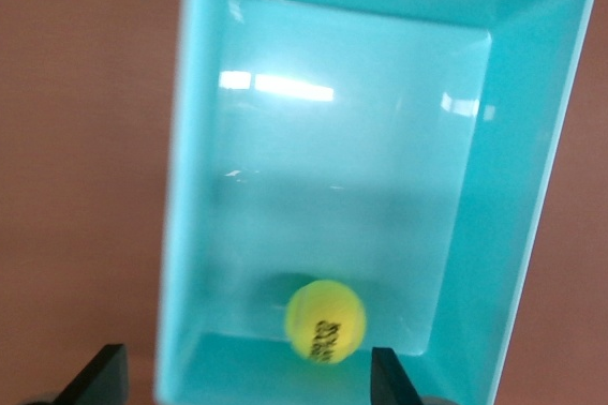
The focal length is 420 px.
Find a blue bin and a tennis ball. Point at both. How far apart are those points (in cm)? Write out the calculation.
Blue bin: pixel (371, 98), depth: about 35.2 cm
Tennis ball: pixel (326, 314), depth: about 32.7 cm
Difference in the image plane: about 18.2 cm
Depth difference = 35.2 - 32.7 = 2.5 cm
Total distance = sqrt(difference in the image plane^2 + depth difference^2) = sqrt(18.2^2 + 2.5^2) = 18.4 cm
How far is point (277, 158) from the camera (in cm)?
36.1
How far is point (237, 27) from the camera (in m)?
0.340
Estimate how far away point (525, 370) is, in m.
0.401
